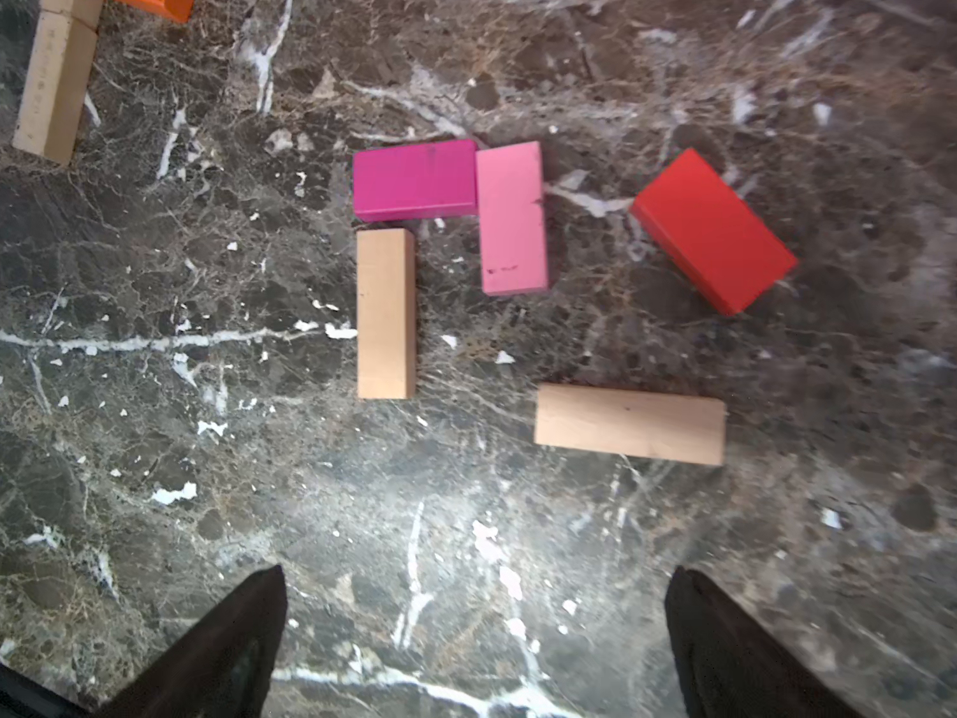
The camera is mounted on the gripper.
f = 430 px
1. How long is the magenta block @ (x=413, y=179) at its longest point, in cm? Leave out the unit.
6.0
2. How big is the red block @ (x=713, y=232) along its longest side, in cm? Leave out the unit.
6.0
